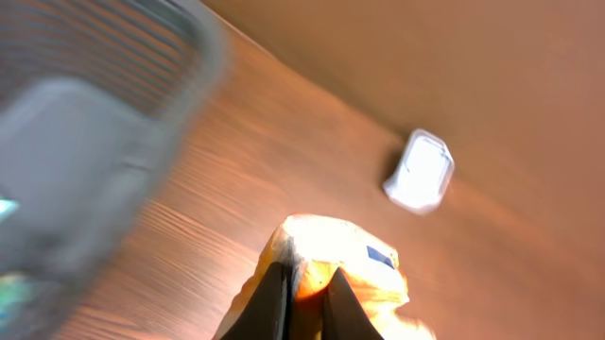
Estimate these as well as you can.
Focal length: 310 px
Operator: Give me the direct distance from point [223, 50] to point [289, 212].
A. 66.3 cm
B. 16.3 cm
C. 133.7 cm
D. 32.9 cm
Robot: D. 32.9 cm
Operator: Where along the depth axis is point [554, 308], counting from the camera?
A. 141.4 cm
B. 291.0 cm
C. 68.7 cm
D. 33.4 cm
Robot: C. 68.7 cm
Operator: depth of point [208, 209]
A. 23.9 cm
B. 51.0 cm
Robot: B. 51.0 cm
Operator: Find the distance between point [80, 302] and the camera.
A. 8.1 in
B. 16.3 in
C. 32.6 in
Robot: B. 16.3 in
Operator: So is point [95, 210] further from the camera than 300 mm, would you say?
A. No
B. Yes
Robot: B. Yes
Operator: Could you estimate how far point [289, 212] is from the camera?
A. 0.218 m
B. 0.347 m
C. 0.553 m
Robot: C. 0.553 m
